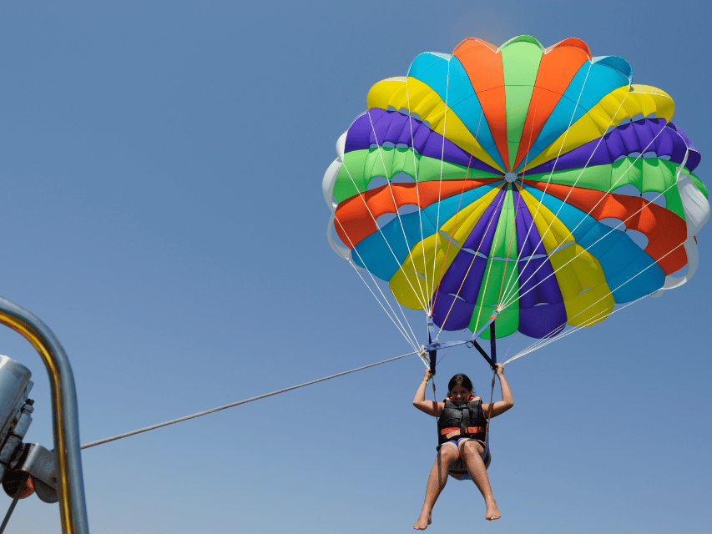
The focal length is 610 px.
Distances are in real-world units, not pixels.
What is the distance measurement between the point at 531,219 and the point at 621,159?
1100 millimetres

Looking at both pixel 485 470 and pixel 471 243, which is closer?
pixel 485 470

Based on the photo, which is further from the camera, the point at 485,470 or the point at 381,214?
the point at 381,214

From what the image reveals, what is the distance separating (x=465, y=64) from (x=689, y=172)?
268cm

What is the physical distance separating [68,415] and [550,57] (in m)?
6.82

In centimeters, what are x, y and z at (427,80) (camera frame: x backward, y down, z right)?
(-692, -212, 81)

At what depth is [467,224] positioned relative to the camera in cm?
693

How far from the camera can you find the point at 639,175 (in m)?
6.46

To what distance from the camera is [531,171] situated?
686 cm

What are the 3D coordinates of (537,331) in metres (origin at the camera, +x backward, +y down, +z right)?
(-7.17, 0.76, 2.11)

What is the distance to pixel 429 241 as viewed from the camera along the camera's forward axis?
6932 mm

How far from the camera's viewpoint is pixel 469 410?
16.6 feet

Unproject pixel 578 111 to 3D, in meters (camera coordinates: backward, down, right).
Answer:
(-6.57, -1.66, 2.37)

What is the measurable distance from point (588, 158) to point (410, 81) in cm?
213

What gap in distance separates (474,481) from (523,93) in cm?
408

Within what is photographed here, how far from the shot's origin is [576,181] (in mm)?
6533

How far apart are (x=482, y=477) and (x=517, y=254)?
296cm

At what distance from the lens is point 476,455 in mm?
4793

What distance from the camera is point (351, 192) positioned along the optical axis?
706 centimetres

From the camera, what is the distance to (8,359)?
774 mm
